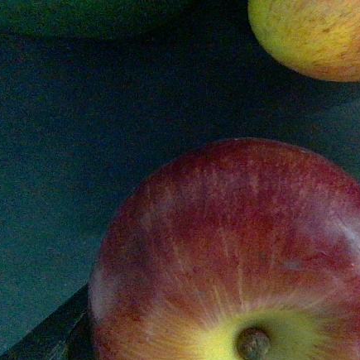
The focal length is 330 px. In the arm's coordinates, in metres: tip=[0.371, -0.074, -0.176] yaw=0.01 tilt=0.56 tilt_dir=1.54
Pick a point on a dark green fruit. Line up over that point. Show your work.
Dark green fruit: at (71, 12)
Where the gripper would land: (245, 276)
Error right in the picture ≈ -0.050 m
Error up in the picture ≈ 0.075 m
Picture right, in the arm's axes = (cos(yaw), sin(yaw)) = (cos(0.01), sin(0.01)) = (1.000, 0.010)
Picture up, in the arm's axes = (-sin(yaw), cos(yaw)) = (-0.010, 1.000)
Move = error right × picture right + error up × picture up = -0.050 × (1.000, 0.010) + 0.075 × (-0.010, 1.000) = (-0.051, 0.074) m
Target = tip + move = (0.371, -0.074) + (-0.051, 0.074) = (0.320, 0.000) m
Distance to move = √((-0.051)² + 0.074²) = 0.090 m
Already lined up (within 0.02 m)? 0.090 ≥ 0.02, so no
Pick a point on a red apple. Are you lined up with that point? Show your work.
Red apple: at (257, 274)
Where the gripper would land: (245, 276)
Error right in the picture ≈ -0.003 m
Error up in the picture ≈ 0.008 m
Picture right, in the arm's axes = (cos(yaw), sin(yaw)) = (cos(0.01), sin(0.01)) = (1.000, 0.010)
Picture up, in the arm's axes = (-sin(yaw), cos(yaw)) = (-0.010, 1.000)
Move = error right × picture right + error up × picture up = -0.003 × (1.000, 0.010) + 0.008 × (-0.010, 1.000) = (-0.003, 0.008) m
Target = tip + move = (0.371, -0.074) + (-0.003, 0.008) = (0.368, -0.066) m
Distance to move = √((-0.003)² + 0.008²) = 0.009 m
Lined up (within 0.02 m)? 0.009 < 0.02, so yes
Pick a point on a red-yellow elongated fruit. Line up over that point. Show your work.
Red-yellow elongated fruit: at (351, 37)
Where the gripper would land: (245, 276)
Error right in the picture ≈ 0.024 m
Error up in the picture ≈ 0.065 m
Picture right, in the arm's axes = (cos(yaw), sin(yaw)) = (cos(0.01), sin(0.01)) = (1.000, 0.010)
Picture up, in the arm's axes = (-sin(yaw), cos(yaw)) = (-0.010, 1.000)
Move = error right × picture right + error up × picture up = 0.024 × (1.000, 0.010) + 0.065 × (-0.010, 1.000) = (0.023, 0.065) m
Target = tip + move = (0.371, -0.074) + (0.023, 0.065) = (0.394, -0.009) m
Distance to move = √(0.023² + 0.065²) = 0.069 m
Already lined up (within 0.02 m)? 0.069 ≥ 0.02, so no
